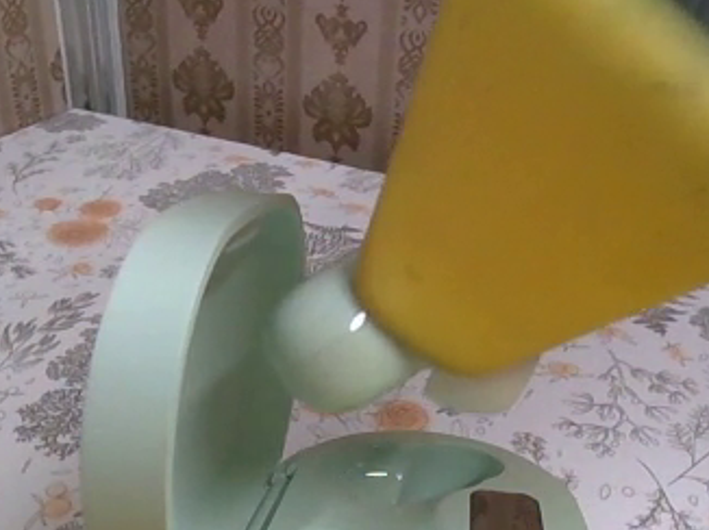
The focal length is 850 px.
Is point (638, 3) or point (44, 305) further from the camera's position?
point (44, 305)

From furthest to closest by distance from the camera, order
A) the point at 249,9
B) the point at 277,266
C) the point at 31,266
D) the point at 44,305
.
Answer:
the point at 249,9 > the point at 31,266 > the point at 44,305 > the point at 277,266

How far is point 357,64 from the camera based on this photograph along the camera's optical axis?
2.496 ft

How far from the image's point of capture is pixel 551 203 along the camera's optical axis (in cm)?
6.1

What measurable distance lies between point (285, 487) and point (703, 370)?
432 millimetres

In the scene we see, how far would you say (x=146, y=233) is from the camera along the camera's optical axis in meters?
0.08

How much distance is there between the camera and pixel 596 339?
500 millimetres

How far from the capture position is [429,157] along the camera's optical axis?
2.59 inches

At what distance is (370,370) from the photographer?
0.264 ft

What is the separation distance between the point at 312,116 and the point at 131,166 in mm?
181

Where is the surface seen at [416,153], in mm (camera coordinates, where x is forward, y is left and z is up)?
(67, -5, 9)

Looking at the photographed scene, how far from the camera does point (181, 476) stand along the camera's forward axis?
89 mm

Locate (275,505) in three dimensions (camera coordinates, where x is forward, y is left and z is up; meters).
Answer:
(0.095, 0.009, -0.027)

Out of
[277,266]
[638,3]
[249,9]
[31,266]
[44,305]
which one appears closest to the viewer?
[638,3]

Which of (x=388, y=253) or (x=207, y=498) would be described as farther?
(x=207, y=498)

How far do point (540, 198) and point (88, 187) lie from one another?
639 millimetres

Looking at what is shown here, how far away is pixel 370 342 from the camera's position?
0.08 meters

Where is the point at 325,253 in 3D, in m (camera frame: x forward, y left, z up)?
(0.584, 0.019, 0.007)

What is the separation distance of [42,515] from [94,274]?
0.699ft

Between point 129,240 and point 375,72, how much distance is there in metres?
0.28

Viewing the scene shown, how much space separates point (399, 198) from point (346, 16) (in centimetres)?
70.8

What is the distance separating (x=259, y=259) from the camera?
10.3 centimetres

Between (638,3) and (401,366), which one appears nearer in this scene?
(638,3)
